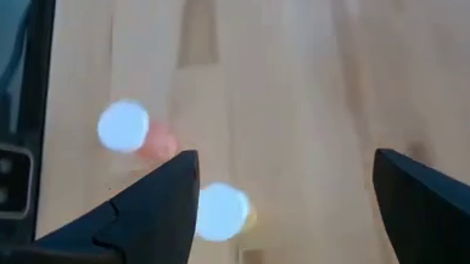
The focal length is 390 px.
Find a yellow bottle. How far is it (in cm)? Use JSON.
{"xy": [220, 212], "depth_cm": 18.6}
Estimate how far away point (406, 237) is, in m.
0.088
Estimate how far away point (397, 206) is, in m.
0.092
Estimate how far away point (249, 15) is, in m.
0.285
